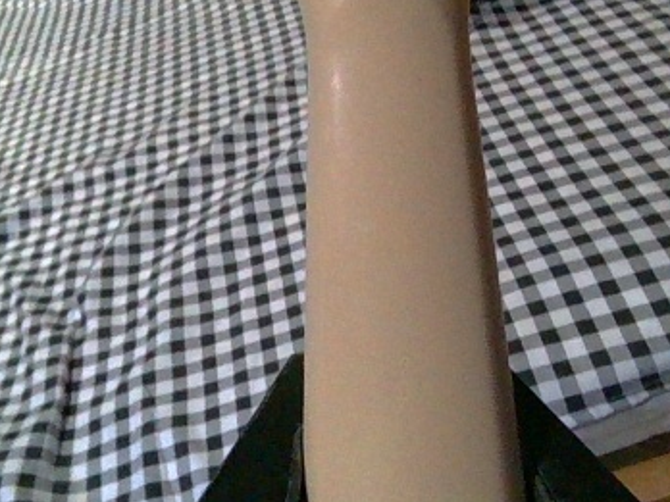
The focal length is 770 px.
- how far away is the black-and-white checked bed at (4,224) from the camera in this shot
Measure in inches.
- 27.2in
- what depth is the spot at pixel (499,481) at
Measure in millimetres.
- 79mm
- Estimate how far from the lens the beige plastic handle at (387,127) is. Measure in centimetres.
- 9.5cm
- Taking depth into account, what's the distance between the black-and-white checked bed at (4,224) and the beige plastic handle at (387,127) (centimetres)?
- 67.1cm
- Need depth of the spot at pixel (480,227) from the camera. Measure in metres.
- 0.092m
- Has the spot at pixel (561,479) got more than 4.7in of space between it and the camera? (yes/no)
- No
